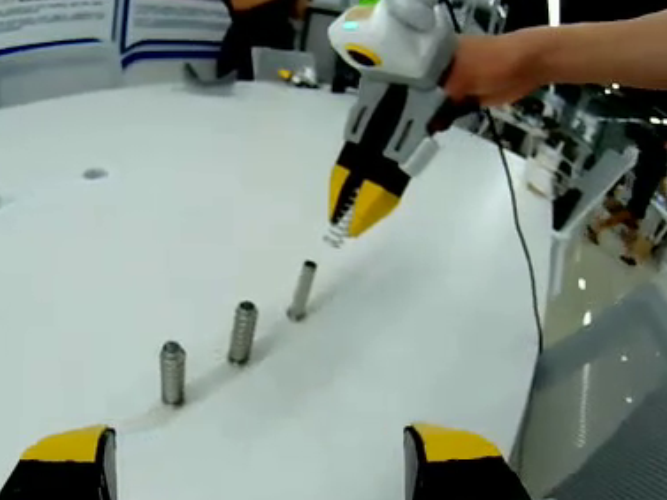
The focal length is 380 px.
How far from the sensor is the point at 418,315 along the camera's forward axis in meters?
0.381

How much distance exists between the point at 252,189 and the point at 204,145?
0.616ft

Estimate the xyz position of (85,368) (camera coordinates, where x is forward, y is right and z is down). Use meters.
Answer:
(0.215, -0.173, 0.087)

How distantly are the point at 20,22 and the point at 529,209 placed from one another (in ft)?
7.579

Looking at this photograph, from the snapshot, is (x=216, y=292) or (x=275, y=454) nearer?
(x=275, y=454)

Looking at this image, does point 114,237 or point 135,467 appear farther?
point 114,237

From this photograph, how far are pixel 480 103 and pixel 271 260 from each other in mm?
256

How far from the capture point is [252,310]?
0.242 m

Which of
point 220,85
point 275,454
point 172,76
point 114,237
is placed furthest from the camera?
point 172,76

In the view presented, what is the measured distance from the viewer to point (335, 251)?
438mm

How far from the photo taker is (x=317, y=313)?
34.0 centimetres

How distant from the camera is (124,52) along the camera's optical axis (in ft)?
5.839

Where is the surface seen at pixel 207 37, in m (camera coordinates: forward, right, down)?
(2.226, -0.809, -1.509)

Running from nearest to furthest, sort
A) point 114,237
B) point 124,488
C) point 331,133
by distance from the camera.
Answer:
point 124,488 → point 114,237 → point 331,133

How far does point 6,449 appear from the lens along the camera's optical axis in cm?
14.0

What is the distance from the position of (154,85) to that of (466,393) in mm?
1168

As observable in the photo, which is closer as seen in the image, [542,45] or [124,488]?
[124,488]

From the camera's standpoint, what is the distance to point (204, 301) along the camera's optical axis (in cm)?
31.2

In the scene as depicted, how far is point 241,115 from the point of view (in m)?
0.859

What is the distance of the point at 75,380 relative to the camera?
0.667 ft

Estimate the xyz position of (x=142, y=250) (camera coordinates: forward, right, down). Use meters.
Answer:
(0.343, -0.191, 0.000)

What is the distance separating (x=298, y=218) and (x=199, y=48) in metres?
2.372

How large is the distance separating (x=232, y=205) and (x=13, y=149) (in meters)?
0.434
